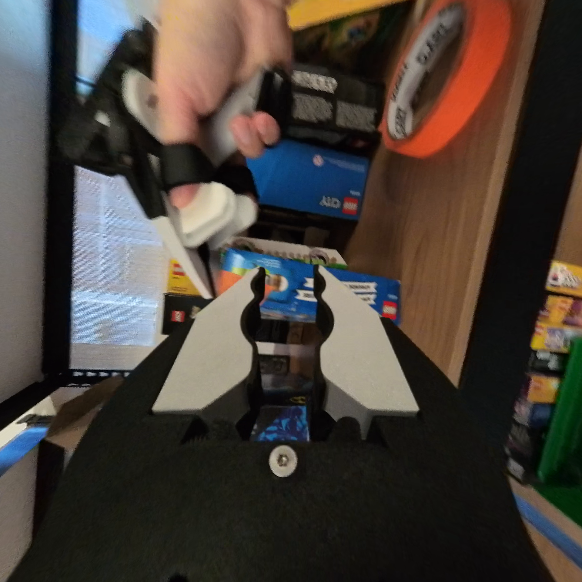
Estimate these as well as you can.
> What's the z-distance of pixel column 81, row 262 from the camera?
I'd estimate 63.5 centimetres.
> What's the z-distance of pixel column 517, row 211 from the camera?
I'd estimate 15.5 centimetres.
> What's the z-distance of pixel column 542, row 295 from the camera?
I'd estimate 16.9 centimetres.
